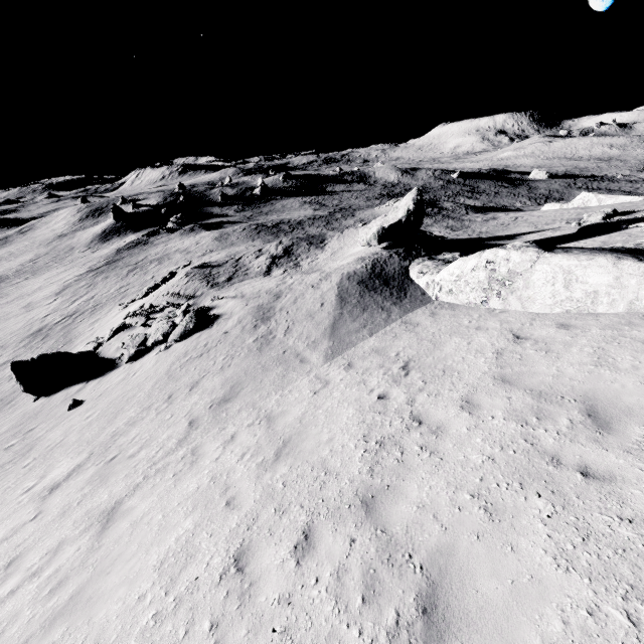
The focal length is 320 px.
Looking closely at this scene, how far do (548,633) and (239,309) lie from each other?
15.6 metres

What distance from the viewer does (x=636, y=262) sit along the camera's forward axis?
8.59 m

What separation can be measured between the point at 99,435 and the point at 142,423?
1764 millimetres

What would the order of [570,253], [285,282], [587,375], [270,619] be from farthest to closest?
[285,282] > [570,253] > [587,375] > [270,619]

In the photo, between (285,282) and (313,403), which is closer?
(313,403)

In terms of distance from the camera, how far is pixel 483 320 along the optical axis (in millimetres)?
10391

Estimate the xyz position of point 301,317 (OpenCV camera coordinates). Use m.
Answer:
(-0.90, -0.20, 14.05)

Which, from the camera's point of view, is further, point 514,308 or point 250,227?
point 250,227

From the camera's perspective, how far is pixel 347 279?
50.6 ft

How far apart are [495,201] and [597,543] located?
8401 cm

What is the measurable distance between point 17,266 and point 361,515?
78494 mm

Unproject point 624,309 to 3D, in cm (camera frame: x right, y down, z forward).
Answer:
(781, -32, 831)

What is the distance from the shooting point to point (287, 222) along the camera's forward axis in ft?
167

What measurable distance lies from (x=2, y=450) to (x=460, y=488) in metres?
17.6

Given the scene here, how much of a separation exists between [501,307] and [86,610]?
12496 millimetres

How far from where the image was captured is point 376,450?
640cm

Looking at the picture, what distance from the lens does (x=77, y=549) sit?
6691mm

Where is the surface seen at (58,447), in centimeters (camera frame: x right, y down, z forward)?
(-953, 454, 1166)

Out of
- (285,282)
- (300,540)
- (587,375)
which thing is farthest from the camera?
(285,282)

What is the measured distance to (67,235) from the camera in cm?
7338

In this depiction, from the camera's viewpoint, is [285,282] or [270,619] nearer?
[270,619]

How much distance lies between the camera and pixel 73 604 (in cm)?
544

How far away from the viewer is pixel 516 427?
5703 mm
